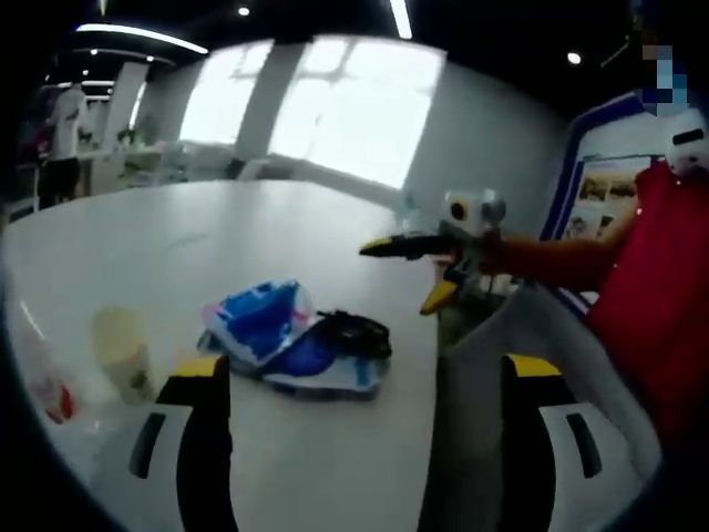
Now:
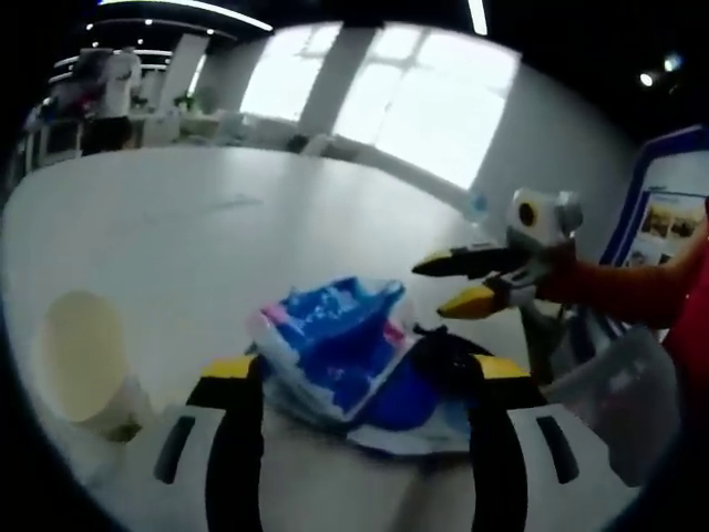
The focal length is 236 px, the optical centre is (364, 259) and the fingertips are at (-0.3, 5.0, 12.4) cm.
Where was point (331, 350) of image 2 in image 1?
[249, 323]
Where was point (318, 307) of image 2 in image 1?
[242, 300]
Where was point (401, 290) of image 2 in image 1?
[297, 285]
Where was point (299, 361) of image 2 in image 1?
[230, 329]
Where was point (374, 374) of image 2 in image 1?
[282, 339]
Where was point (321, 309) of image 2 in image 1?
[244, 301]
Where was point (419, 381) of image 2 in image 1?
[319, 346]
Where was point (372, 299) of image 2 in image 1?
[277, 292]
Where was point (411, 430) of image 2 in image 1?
[313, 376]
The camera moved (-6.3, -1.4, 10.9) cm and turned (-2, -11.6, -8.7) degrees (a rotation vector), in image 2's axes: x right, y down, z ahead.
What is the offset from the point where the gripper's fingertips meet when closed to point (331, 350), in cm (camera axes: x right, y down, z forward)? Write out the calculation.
Same point in image 1: (249, 323)
Lens distortion: noticeable, but triangulation still works here
Without the rotation = (249, 323) rotated by (2, 11.6, 8.7) degrees = (297, 297)
Parallax in y = 297 - 350 = -53 px
Pixels from centre = 297 - 259 = 38 px
Depth = (focal length * move down - pixels from centre * move ahead) / parallax = (236 * (-1.4) - 38 * 10.9) / (-53) = (-330.4 - 414.2) / (-53) = -744.6 / (-53) = 14.0 cm
Right of the camera ≈ -2.0 cm
Down from the camera ≈ 5.7 cm
Offset = (right, down, depth) - fingertips = (-2.0, 5.7, 14.0) - (-0.3, 5.0, 12.4) = (-1.7, 0.7, 1.6) cm
Between the fingers? no
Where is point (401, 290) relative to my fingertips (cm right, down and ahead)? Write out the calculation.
Same point in image 1: (297, 285)
Lens distortion: small
Without the rotation = (297, 285) rotated by (2, 11.6, 8.7) degrees = (344, 269)
Parallax in x = 344 - 401 = -57 px
Pixels from centre = 344 - 364 = -20 px
Depth = (focal length * move right - pixels from centre * move ahead) / parallax = (236 * (-6.3) - (-20) * 10.9) / (-57) = (-1486.8 - (-218)) / (-57) = -1268.8 / (-57) = 22.3 cm
Right of the camera = (x - centre x) * depth / focal length = (401 - 364) * 22.3 / 236 = 3.5 cm
Down from the camera = (y - centre y) * depth / focal length = (290 - 259) * 22.3 / 236 = 2.9 cm
Offset = (right, down, depth) - fingertips = (3.5, 2.9, 22.3) - (-0.3, 5.0, 12.4) = (3.8, -2.1, 9.9) cm
Between the fingers? no
